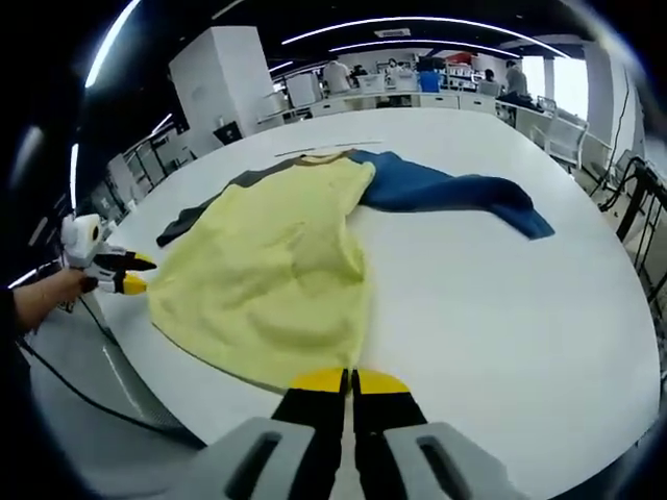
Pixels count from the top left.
### Does point <397, 355> sit beyond the 10 inches mark from the camera?
no

### Can you tell me whether point <204, 423> or point <292, 90> is closer to the camera?
point <204, 423>

### which one is more distant point <421, 94> or point <344, 154>
point <421, 94>

